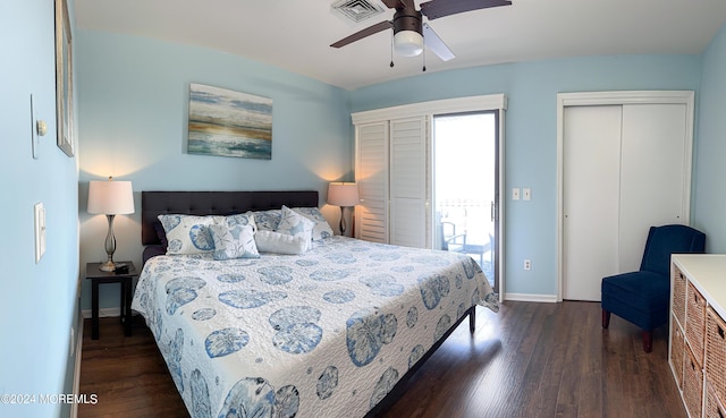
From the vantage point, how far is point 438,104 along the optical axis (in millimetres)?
4145

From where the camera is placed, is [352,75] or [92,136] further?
[352,75]

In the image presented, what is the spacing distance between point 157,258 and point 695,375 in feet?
11.0

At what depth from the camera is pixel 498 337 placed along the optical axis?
3.05 m

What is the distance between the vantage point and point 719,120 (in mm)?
2934

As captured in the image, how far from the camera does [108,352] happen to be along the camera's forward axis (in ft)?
8.73

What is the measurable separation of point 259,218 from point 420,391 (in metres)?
2.12

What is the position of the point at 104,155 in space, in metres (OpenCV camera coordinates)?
(-2.14, -0.44, 3.18)

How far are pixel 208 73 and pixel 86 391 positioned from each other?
2.75 meters

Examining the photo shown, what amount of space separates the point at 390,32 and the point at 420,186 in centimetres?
178

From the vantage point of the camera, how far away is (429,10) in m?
2.17

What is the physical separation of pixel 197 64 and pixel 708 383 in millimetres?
4195

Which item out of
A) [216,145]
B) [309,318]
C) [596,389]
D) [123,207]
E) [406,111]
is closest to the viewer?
[309,318]

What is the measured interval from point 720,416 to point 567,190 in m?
2.64

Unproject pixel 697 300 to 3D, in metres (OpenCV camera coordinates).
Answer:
(1.71, 0.47, 1.95)

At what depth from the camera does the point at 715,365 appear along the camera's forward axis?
5.42ft

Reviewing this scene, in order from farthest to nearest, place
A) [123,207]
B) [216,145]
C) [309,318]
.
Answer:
1. [216,145]
2. [123,207]
3. [309,318]

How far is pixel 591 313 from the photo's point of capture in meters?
3.59

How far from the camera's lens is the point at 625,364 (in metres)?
2.60

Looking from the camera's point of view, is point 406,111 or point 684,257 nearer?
point 684,257

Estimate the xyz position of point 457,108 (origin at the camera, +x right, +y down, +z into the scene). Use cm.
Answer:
(100, -107, 405)

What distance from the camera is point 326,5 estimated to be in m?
2.71
